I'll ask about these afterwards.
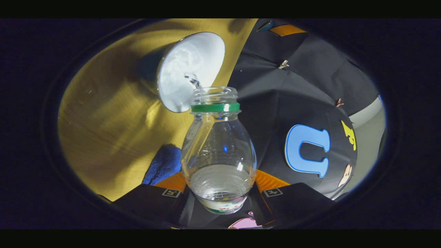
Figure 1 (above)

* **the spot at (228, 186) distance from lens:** 7.5 cm
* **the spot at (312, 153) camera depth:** 30.8 cm
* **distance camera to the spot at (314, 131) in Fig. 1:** 32.3 cm
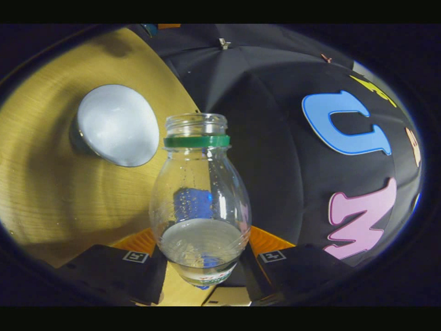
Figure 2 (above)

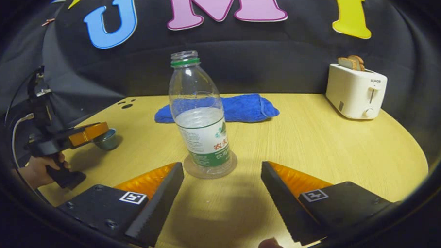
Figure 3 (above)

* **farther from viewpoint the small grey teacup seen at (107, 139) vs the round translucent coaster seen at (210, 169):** The small grey teacup
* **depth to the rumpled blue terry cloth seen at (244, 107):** 41.9 cm
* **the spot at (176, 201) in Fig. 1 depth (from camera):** 5.6 cm
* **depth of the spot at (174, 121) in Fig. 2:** 7.5 cm
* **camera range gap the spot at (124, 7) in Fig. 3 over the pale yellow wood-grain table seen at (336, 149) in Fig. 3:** 7.6 cm
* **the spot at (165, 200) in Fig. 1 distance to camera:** 5.4 cm
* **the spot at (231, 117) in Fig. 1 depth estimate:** 7.9 cm
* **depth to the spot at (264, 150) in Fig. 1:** 34.5 cm
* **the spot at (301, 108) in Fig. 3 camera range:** 42.1 cm
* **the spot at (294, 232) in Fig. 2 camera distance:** 36.3 cm
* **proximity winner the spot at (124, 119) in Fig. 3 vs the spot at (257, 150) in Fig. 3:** The spot at (257, 150) in Fig. 3
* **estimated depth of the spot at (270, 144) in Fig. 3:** 30.5 cm
